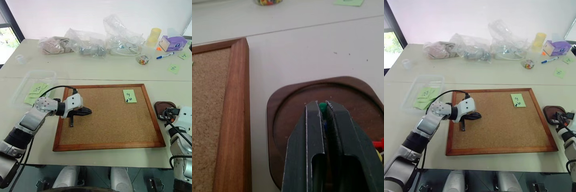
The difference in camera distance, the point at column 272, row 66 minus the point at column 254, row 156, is seven centimetres.
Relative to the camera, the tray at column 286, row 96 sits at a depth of fourteen centimetres.
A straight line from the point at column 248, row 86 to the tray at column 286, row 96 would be four centimetres long.
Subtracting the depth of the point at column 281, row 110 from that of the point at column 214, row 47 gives eight centimetres.
